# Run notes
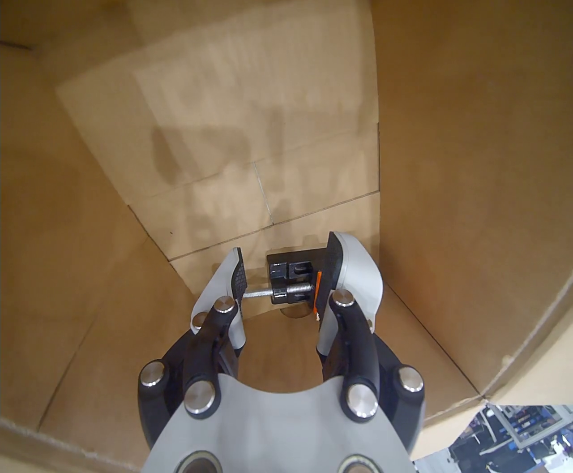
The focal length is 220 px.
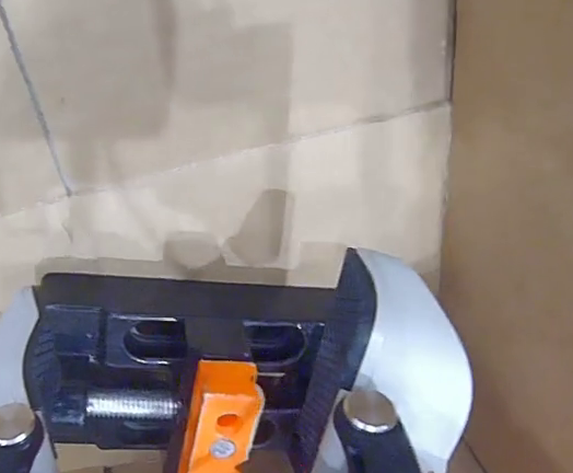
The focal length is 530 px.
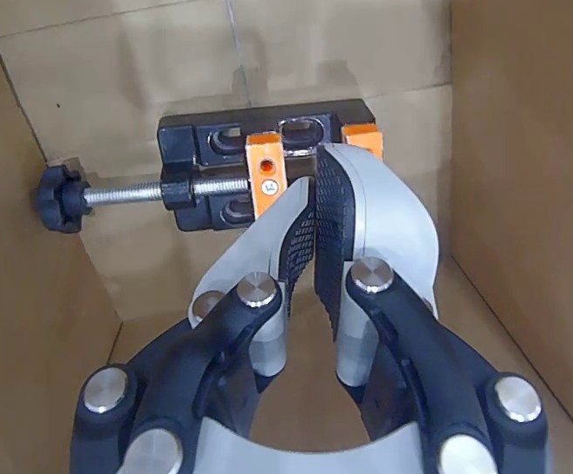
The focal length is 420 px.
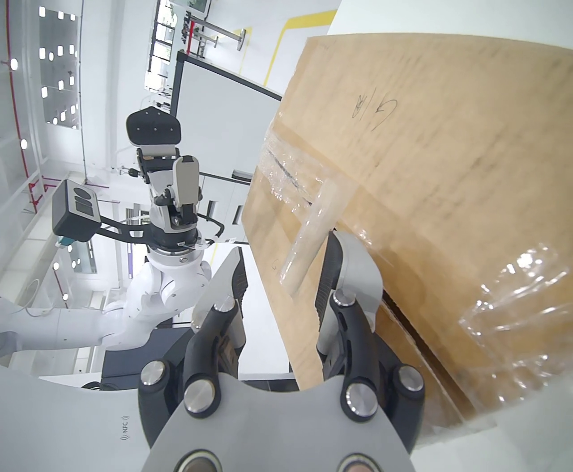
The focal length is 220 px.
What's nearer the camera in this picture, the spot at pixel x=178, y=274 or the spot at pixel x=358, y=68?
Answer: the spot at pixel x=358, y=68
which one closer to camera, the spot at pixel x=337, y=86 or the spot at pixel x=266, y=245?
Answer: the spot at pixel x=337, y=86
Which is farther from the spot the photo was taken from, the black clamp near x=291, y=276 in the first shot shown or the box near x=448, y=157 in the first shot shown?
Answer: the black clamp
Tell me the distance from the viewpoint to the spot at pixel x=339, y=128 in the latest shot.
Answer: 17.0 centimeters
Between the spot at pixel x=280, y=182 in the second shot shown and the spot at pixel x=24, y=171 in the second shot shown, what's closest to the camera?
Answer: the spot at pixel x=24, y=171 in the second shot shown
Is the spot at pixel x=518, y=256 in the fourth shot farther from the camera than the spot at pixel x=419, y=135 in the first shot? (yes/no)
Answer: no
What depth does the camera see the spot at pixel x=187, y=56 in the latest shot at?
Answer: 60.0 centimeters
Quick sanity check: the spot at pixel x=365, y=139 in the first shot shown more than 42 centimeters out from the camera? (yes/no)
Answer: no
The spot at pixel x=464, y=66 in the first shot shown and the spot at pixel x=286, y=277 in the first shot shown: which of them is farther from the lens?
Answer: the spot at pixel x=286, y=277 in the first shot shown
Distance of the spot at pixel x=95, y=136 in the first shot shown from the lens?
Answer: 14.6 centimeters
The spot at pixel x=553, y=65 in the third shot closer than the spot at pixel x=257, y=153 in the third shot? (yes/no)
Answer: yes
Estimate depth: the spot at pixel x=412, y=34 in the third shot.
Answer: 20.1 centimeters
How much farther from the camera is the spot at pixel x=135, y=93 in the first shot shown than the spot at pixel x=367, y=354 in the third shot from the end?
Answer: 3.8 centimeters
